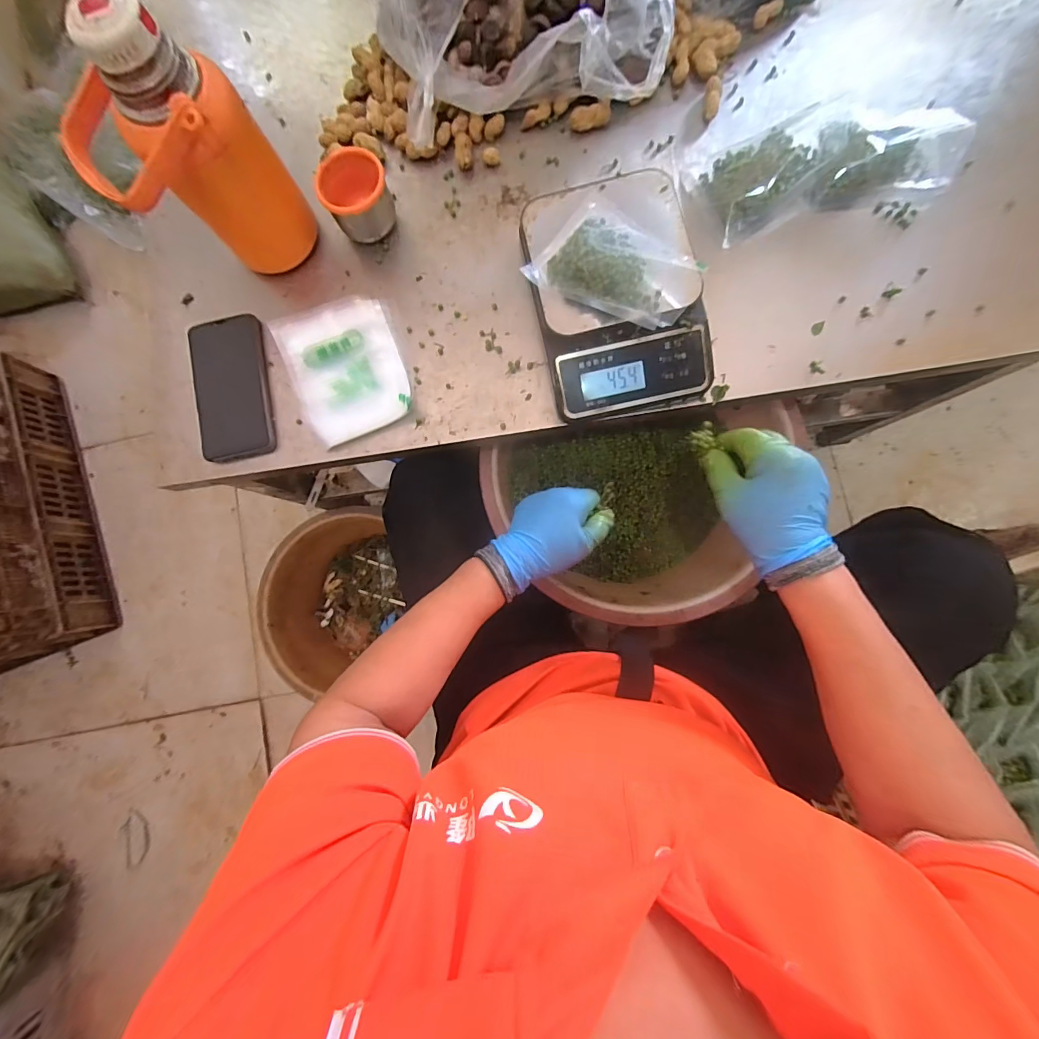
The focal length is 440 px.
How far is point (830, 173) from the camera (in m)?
0.417
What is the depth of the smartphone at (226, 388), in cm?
46.1
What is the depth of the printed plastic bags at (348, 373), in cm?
45.5
